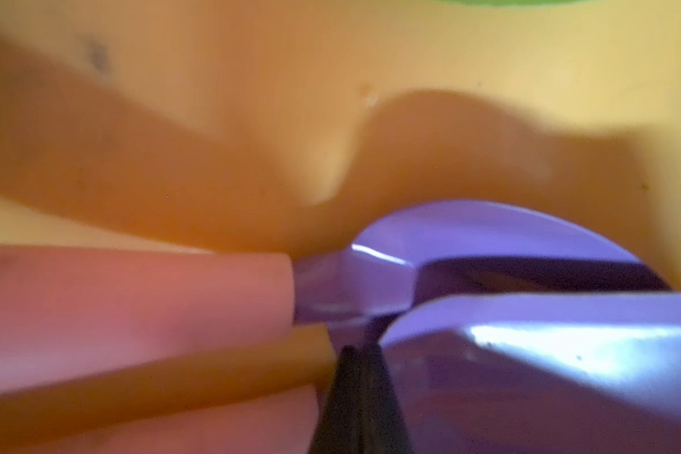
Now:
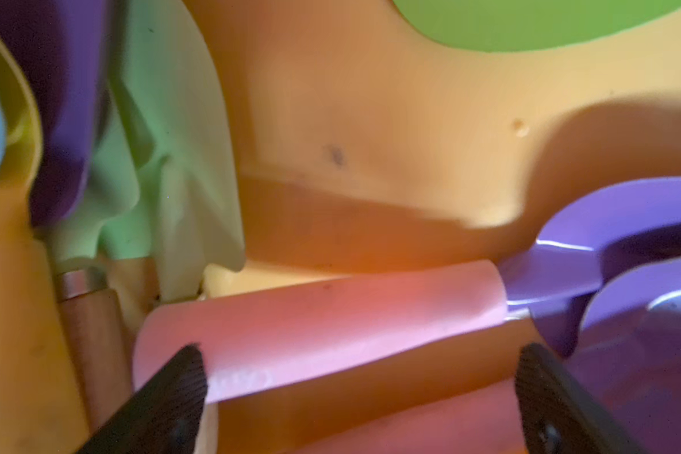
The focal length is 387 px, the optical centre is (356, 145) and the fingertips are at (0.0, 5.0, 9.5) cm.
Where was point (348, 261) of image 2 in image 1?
[94, 213]
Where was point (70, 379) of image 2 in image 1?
out of view
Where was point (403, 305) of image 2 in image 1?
[138, 305]
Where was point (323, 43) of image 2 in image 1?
out of view
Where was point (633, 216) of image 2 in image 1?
[462, 239]
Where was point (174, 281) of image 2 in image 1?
out of view
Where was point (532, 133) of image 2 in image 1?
[379, 105]
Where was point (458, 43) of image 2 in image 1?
out of view
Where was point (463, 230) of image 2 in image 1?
[266, 204]
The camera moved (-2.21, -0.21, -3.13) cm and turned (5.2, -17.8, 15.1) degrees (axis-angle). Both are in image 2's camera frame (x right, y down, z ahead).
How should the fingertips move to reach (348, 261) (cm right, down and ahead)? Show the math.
Same point in image 1: (94, 213)
Lens distortion: small
With the camera's turn undone = (94, 213) rotated by (-5.2, 17.8, -15.1) degrees = (264, 283)
Parallax in x = 264 - 348 = -84 px
Pixels from centre = 264 - 356 = -92 px
Depth = (focal length × move right - pixels from centre × move ahead) / parallax = (387 × (-2.21) - (-92) × (-3.13)) / (-84) = (-855.27 - 287.96) / (-84) = -1143.23 / (-84) = 13.6 cm
Right of the camera ≈ -0.3 cm
Down from the camera ≈ 3.8 cm
Offset = (right, down, depth) - fingertips = (-0.3, 3.8, 13.6) - (0.0, 5.0, 9.5) = (-0.3, -1.2, 4.1) cm
Between the fingers? no
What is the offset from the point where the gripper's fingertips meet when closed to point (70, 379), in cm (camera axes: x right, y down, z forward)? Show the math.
Same point in image 1: out of view, so can't triangulate
Depth by eye ≈ 10.4 cm
Right of the camera ≈ -7.7 cm
Down from the camera ≈ 5.9 cm
Offset = (right, down, depth) - fingertips = (-7.7, 5.9, 10.4) - (0.0, 5.0, 9.5) = (-7.7, 0.9, 0.9) cm
Between the fingers? no
